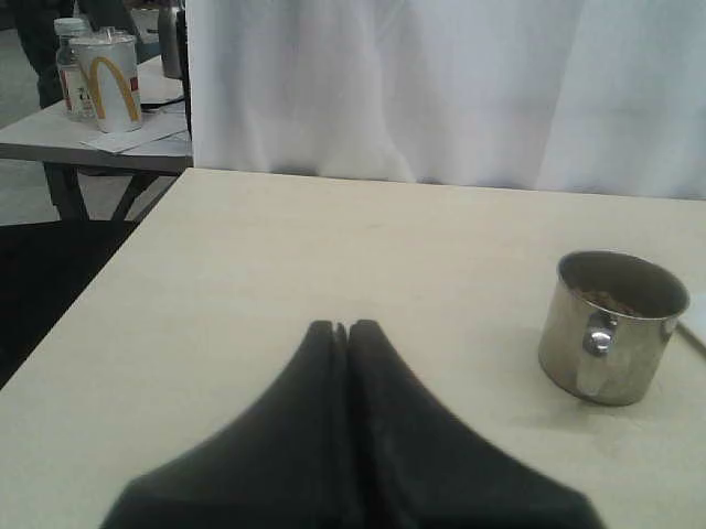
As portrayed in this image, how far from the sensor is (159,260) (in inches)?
20.27

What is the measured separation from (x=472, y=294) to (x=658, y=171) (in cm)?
35.2

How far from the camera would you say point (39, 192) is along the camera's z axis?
7.806 feet

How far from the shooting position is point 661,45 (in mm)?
599

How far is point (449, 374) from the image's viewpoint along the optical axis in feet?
1.295

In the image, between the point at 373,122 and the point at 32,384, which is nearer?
the point at 32,384

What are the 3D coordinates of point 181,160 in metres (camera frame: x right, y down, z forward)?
(-0.240, -0.113, 0.771)

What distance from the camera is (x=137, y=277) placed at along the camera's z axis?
1.607 feet

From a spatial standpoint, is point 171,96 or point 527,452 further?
point 171,96

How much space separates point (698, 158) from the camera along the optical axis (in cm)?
65.8

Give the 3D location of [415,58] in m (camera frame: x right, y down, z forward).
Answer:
(0.073, -0.205, 0.616)

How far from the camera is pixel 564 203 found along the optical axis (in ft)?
2.159

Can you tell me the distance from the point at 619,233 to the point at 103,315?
0.519 m

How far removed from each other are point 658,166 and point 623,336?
16.47 inches

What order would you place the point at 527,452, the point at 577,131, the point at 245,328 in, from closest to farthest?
the point at 527,452 < the point at 245,328 < the point at 577,131

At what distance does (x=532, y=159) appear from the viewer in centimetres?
67.3

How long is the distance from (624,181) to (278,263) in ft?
1.480

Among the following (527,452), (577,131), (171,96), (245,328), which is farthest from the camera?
(171,96)

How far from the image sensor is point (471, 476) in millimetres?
61

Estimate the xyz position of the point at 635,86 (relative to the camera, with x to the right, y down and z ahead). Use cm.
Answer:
(32.3, -17.4, 62.2)

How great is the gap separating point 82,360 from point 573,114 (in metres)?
0.568

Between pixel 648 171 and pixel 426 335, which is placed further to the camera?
pixel 648 171

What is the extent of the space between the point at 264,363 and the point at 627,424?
24.9 centimetres
